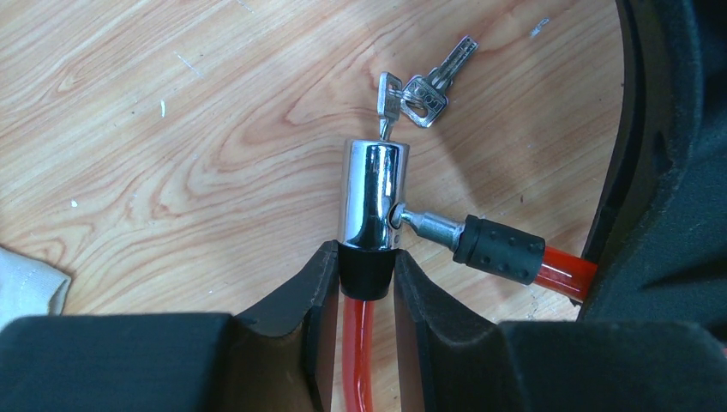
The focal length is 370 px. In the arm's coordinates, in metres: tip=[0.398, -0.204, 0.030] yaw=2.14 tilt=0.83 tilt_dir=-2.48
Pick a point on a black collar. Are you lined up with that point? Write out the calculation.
Black collar: at (367, 273)
Where the gripper would land, going straight down: (368, 255)
Error right in the picture ≈ 0.001 m
Error up in the picture ≈ -0.004 m
Picture right, in the arm's axes = (cos(yaw), sin(yaw)) = (cos(2.14), sin(2.14)) = (-0.539, 0.842)
Picture up, in the arm's axes = (-sin(yaw), cos(yaw)) = (-0.842, -0.539)
Move = error right * picture right + error up * picture up = 0.001 * (-0.539, 0.842) + (-0.004) * (-0.842, -0.539) = (0.003, 0.003) m
Goal = tip + move = (0.398, -0.204) + (0.003, 0.003) = (0.401, -0.201) m
Distance to move = sqrt(0.003^2 + 0.003^2) = 0.004 m
Lined up (within 0.02 m)? 0.004 < 0.02, so yes
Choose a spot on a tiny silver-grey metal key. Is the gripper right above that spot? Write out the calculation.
Tiny silver-grey metal key: at (388, 93)
Where the gripper would land, going straight down: (368, 255)
Error right in the picture ≈ 0.007 m
Error up in the picture ≈ 0.066 m
Picture right, in the arm's axes = (cos(yaw), sin(yaw)) = (cos(2.14), sin(2.14)) = (-0.539, 0.842)
Picture up, in the arm's axes = (-sin(yaw), cos(yaw)) = (-0.842, -0.539)
Move = error right * picture right + error up * picture up = 0.007 * (-0.539, 0.842) + 0.066 * (-0.842, -0.539) = (-0.059, -0.030) m
Goal = tip + move = (0.398, -0.204) + (-0.059, -0.030) = (0.339, -0.234) m
Distance to move = sqrt((-0.059)^2 + (-0.030)^2) = 0.066 m
Lined up (within 0.02 m)? 0.066 >= 0.02, so no
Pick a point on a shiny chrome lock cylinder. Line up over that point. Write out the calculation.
Shiny chrome lock cylinder: at (374, 193)
Where the gripper would land, going straight down: (368, 255)
Error right in the picture ≈ 0.003 m
Error up in the picture ≈ 0.025 m
Picture right, in the arm's axes = (cos(yaw), sin(yaw)) = (cos(2.14), sin(2.14)) = (-0.539, 0.842)
Picture up, in the arm's axes = (-sin(yaw), cos(yaw)) = (-0.842, -0.539)
Move = error right * picture right + error up * picture up = 0.003 * (-0.539, 0.842) + 0.025 * (-0.842, -0.539) = (-0.023, -0.011) m
Goal = tip + move = (0.398, -0.204) + (-0.023, -0.011) = (0.375, -0.215) m
Distance to move = sqrt((-0.023)^2 + (-0.011)^2) = 0.025 m
Lined up before moving (within 0.02 m)? 0.025 >= 0.02, so no
